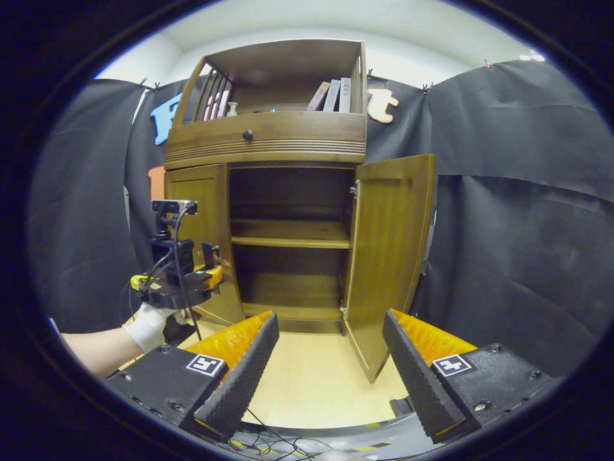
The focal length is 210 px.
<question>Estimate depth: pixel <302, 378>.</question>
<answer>42.2 cm.</answer>
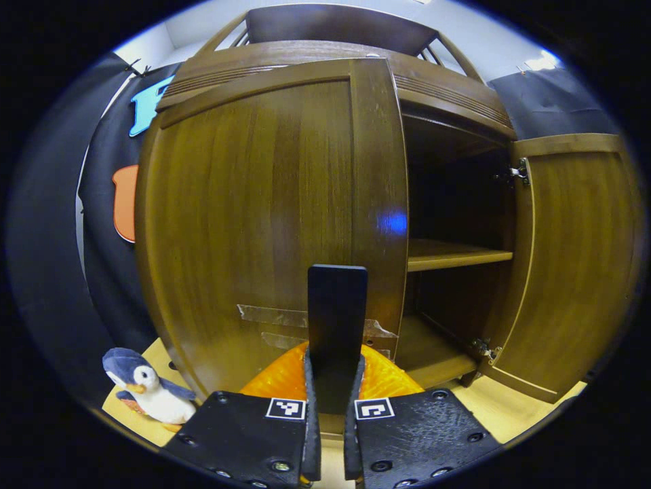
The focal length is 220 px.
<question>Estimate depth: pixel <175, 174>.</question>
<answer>16.6 cm.</answer>
